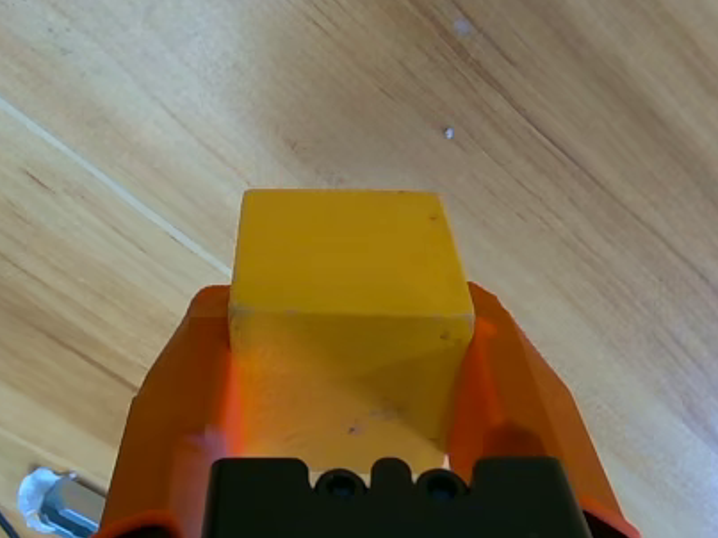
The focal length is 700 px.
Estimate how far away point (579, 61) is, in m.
0.19
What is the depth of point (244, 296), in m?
0.12
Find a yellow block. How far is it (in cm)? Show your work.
Position in the image: (350, 307)
Edge pixels: (230, 331), (471, 331)
Apparent size = 471 - 230 = 241 px
Physical size ≈ 4.2 cm
Distance from the camera = focal length × physical size / apparent size = 700 × 4.2 / 241 = 12.2 cm
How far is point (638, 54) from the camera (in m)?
0.19
